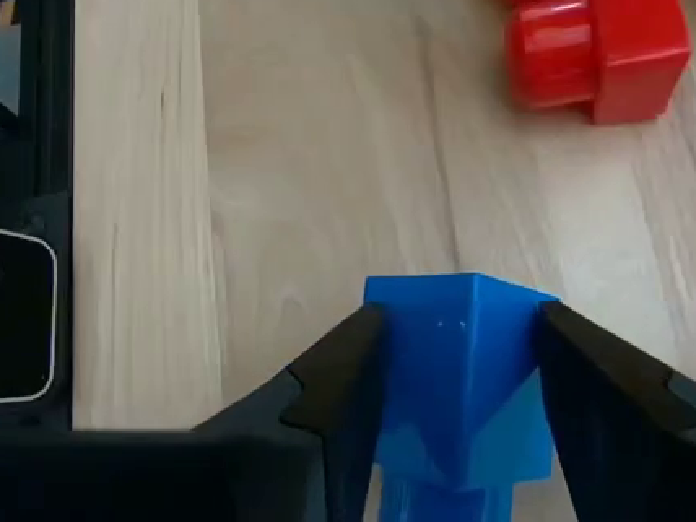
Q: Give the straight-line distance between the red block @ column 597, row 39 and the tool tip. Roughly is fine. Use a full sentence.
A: From the end effector fingertips to the red block @ column 597, row 39 it is 66 millimeters.
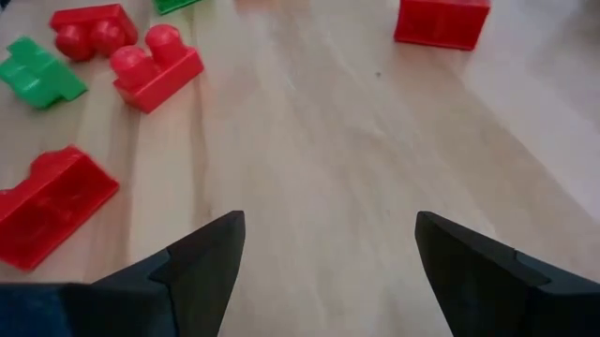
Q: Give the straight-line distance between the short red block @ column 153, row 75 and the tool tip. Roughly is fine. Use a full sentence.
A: From the end effector fingertips to the short red block @ column 153, row 75 it is 194 millimeters.
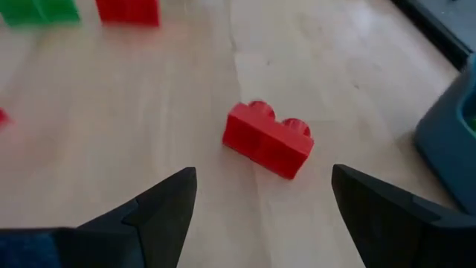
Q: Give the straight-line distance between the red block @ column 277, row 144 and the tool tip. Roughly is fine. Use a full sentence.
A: From the end effector fingertips to the red block @ column 277, row 144 it is 65 millimeters.
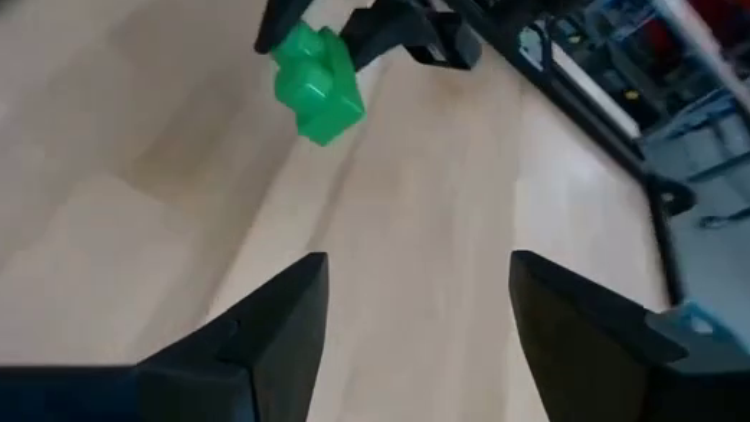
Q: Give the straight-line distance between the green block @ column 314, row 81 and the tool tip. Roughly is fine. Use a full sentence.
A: From the end effector fingertips to the green block @ column 314, row 81 it is 143 millimeters.
